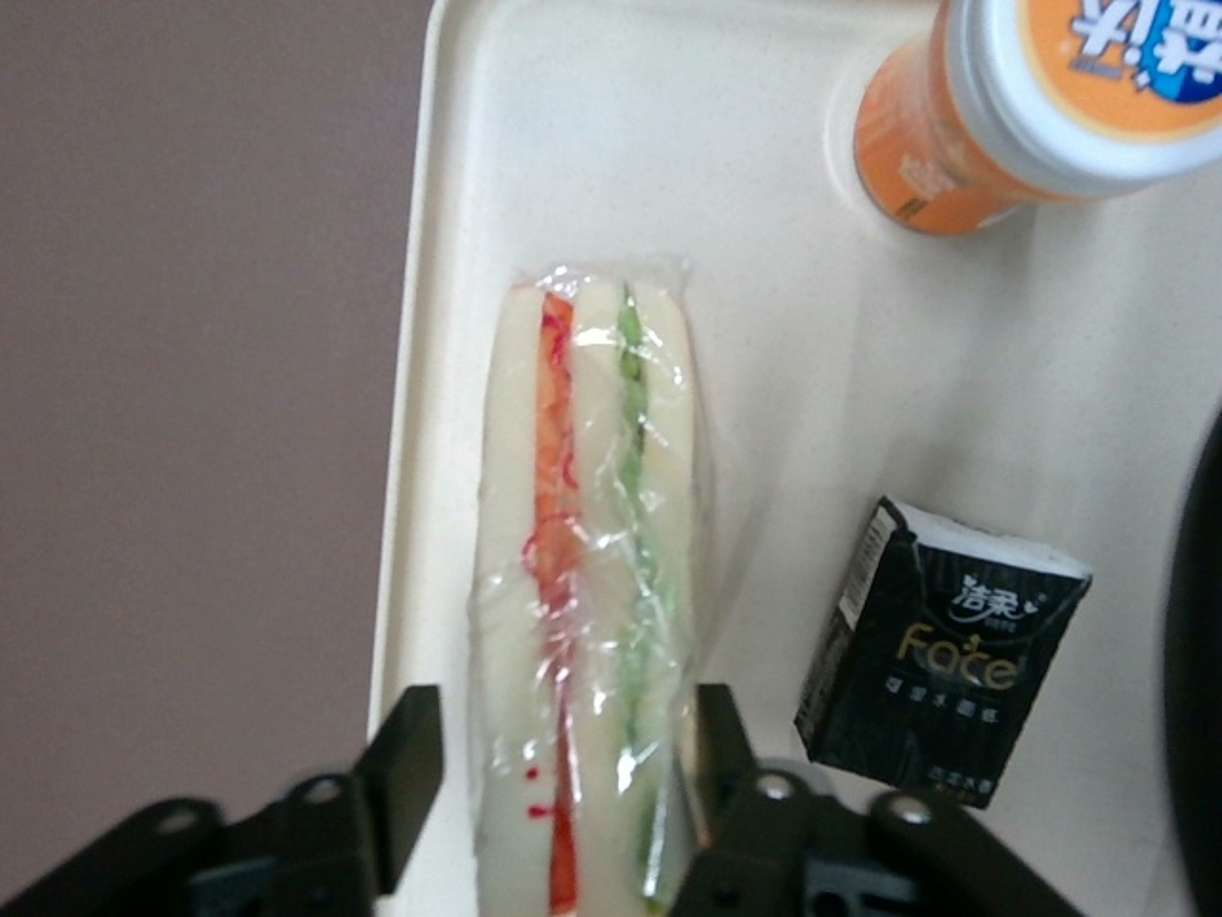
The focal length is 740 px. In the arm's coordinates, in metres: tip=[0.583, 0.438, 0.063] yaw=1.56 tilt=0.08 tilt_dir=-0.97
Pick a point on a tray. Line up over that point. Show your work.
Tray: at (1016, 377)
Spot straight below the gripper: (572, 712)
Offset right in the image: about 0.117 m
Offset up in the image: about 0.063 m
Image right, in the arm's axes = (cos(yaw), sin(yaw)) = (cos(1.56), sin(1.56)) = (0.011, 1.000)
Image up, in the arm's axes = (-sin(yaw), cos(yaw)) = (-1.000, 0.011)
Move = offset right * image right + offset up * image up = 0.117 * (0.011, 1.000) + 0.063 * (-1.000, 0.011) = (-0.062, 0.118) m
New position = tip + move = (0.583, 0.438) + (-0.062, 0.118) = (0.521, 0.556) m
Length of the move = sqrt((-0.062)^2 + 0.118^2) = 0.133 m
Already lined up (within 0.02 m)? 0.133 >= 0.02, so no
